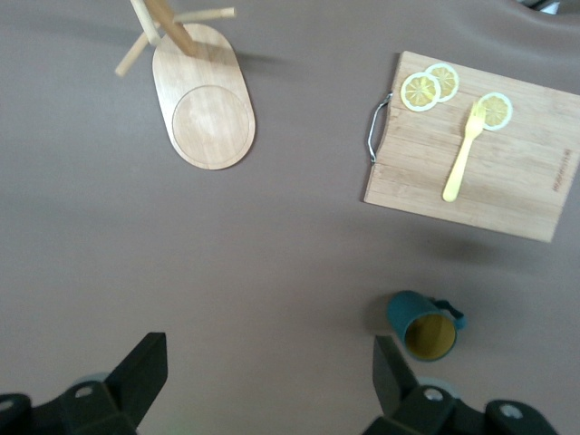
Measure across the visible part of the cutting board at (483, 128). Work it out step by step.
Real size ≈ 23.7 cm
Edges: (460, 223), (497, 75)
Size in the image = √((497 − 460)² + (223 − 75)²) = 153 px
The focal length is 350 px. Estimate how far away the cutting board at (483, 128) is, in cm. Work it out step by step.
Distance from the camera = focal length × real size ÷ size in the image = 350 × 23.7 ÷ 153 = 54.2 cm
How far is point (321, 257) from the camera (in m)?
0.597
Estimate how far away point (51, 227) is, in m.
0.570
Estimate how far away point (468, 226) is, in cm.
59.8
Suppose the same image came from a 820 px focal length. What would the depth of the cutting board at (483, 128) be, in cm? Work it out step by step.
Distance from the camera = focal length × real size ÷ size in the image = 820 × 23.7 ÷ 153 = 127.0 cm
